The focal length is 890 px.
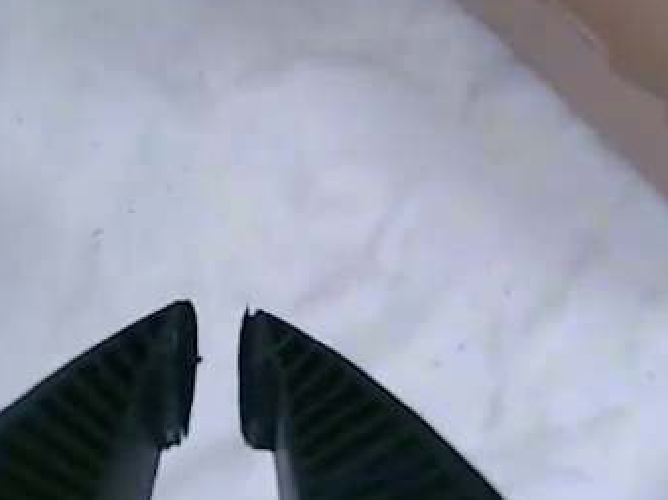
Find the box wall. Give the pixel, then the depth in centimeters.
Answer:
[546, 20], 14.4 centimeters

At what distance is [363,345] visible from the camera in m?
0.18

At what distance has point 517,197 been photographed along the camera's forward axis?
0.585 ft

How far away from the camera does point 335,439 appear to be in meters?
0.11

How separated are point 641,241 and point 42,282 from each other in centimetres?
11.9

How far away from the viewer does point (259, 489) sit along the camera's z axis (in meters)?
0.19

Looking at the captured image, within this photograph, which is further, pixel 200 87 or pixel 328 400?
pixel 200 87

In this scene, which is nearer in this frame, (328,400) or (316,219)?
(328,400)

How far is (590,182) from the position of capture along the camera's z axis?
0.18m

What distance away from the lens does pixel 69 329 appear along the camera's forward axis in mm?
173

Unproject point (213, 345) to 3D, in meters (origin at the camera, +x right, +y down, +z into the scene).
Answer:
(-0.024, 0.019, 0.178)

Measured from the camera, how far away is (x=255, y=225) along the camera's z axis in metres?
0.17

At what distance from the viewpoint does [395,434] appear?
108 millimetres

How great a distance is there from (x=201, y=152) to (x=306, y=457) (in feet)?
0.26

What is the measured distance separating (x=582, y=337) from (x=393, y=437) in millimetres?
92

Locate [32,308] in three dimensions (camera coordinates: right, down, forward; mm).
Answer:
(-59, 12, 171)

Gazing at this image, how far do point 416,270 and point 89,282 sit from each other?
6.5 cm
